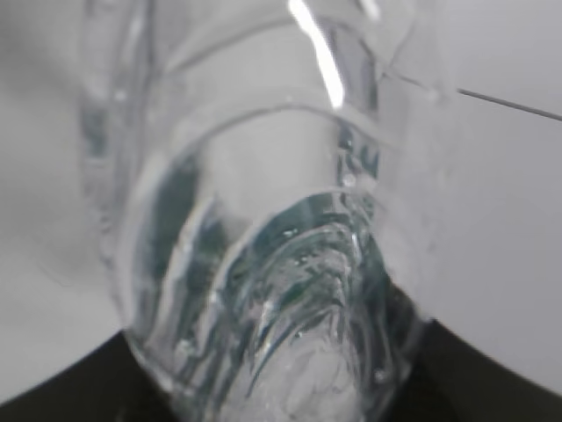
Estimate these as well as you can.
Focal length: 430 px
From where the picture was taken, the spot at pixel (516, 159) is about 380 millimeters away.
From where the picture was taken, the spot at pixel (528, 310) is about 369 millimeters away.
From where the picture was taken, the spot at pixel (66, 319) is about 312 millimeters away.
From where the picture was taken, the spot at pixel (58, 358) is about 320 millimeters away.
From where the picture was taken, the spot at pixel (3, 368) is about 285 millimeters away.
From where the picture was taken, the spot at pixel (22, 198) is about 253 millimeters away.
